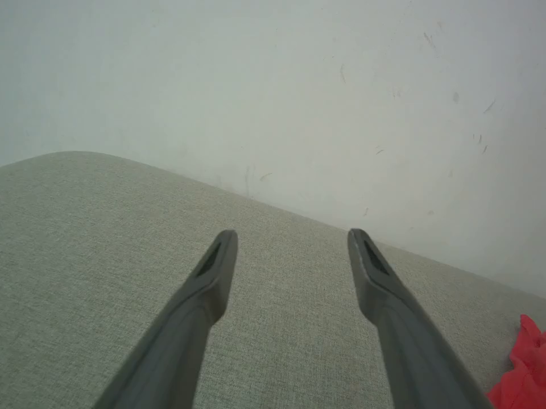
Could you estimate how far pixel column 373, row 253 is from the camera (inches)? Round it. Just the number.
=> 4
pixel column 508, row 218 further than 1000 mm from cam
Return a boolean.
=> False
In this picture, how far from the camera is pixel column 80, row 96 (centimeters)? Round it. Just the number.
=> 60
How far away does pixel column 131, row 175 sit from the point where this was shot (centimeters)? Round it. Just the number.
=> 44
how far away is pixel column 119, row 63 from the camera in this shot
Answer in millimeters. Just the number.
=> 556
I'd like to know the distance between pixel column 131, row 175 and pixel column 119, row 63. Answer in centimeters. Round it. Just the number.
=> 27
